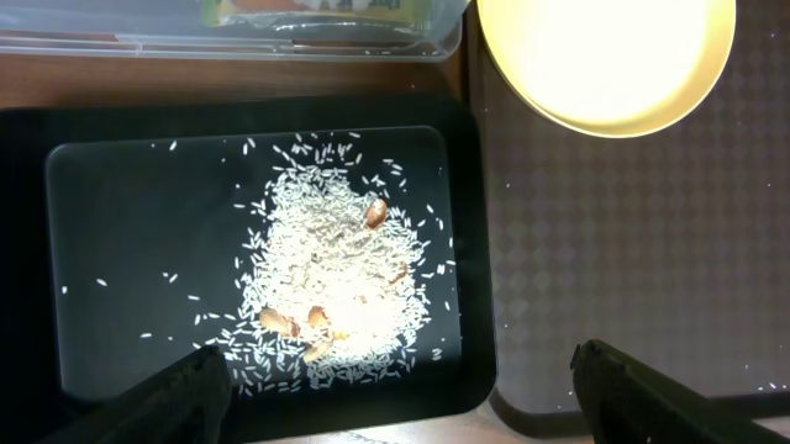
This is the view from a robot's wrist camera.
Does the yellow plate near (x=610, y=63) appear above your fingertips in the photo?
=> yes
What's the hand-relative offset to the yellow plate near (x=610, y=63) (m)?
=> 0.151 right, then 0.050 up, then 0.233 forward
